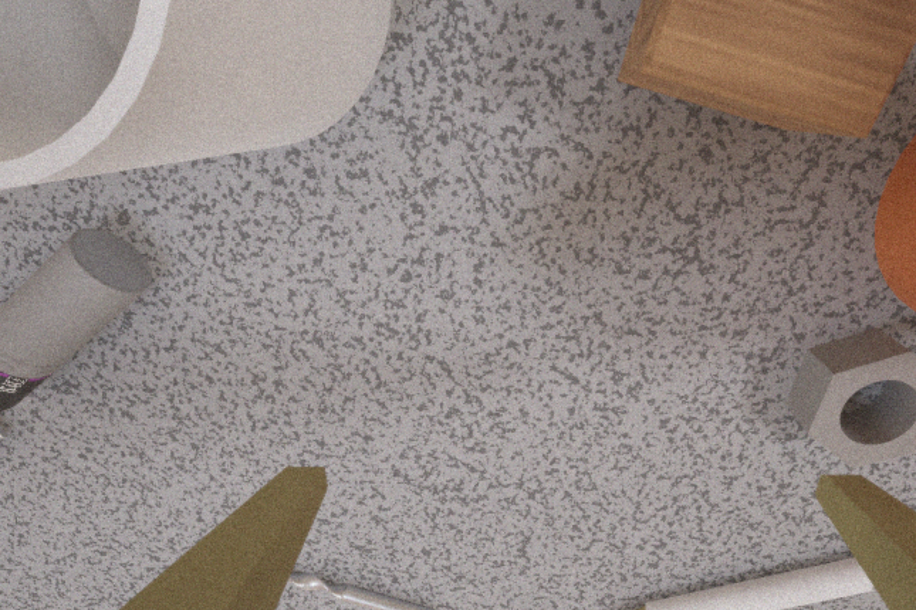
[INFO] the drill bit sideways correction (centimeters): left by 7
[INFO] the battery alignment move from the gripper's centerline (centimeters): left by 13 / up by 1
[INFO] Up/down (gripper camera) from the tool axis to the marker: down
[INFO] left-right and up-down from the gripper's centerline to point (893,115) (centimeters): right by 8 / up by 6
